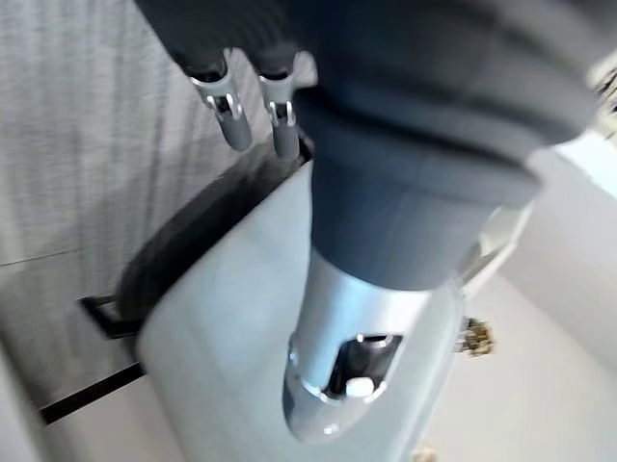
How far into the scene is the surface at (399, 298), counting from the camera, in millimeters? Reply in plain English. The surface at (399, 298) appears at a camera distance of 82 mm.
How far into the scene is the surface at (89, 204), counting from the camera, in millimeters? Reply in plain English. The surface at (89, 204) appears at a camera distance of 489 mm.
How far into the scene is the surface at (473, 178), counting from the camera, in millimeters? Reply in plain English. The surface at (473, 178) appears at a camera distance of 62 mm.
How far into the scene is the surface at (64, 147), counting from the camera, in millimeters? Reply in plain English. The surface at (64, 147) appears at a camera distance of 413 mm.
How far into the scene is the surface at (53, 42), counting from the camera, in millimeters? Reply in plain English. The surface at (53, 42) appears at a camera distance of 335 mm.
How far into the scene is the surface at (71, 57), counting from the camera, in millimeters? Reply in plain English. The surface at (71, 57) appears at a camera distance of 355 mm.
